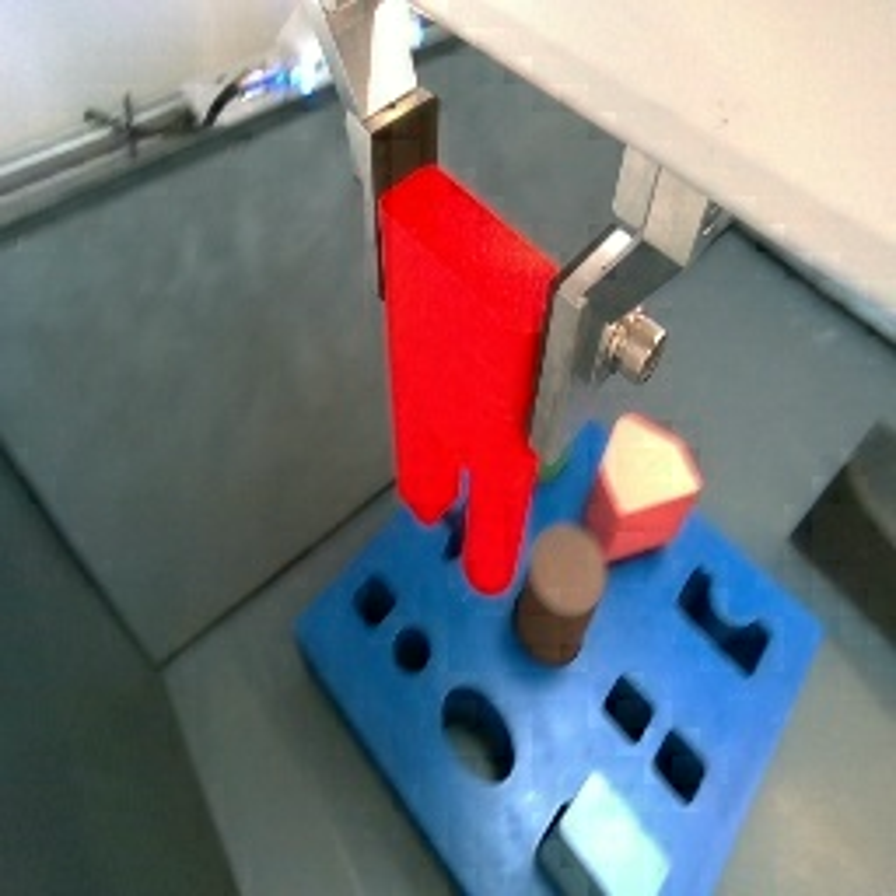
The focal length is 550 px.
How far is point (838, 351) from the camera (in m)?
0.52
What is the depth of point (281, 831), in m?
0.32
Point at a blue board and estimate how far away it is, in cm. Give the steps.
Location: (687, 680)
Endpoints: (336, 702), (788, 707)
Apparent size = √((788 - 336)² + (707 - 702)²) = 452 px
True size ≈ 25.3 cm
Depth = focal length · true size / apparent size = 550 · 25.3 / 452 = 30.8 cm
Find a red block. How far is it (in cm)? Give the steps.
Location: (649, 481)
Endpoints: (599, 479), (686, 508)
Apparent size = √((686 - 599)² + (508 - 479)²) = 92 px
True size ≈ 5.2 cm
Depth = focal length · true size / apparent size = 550 · 5.2 / 92 = 31.1 cm
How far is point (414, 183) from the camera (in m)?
0.14
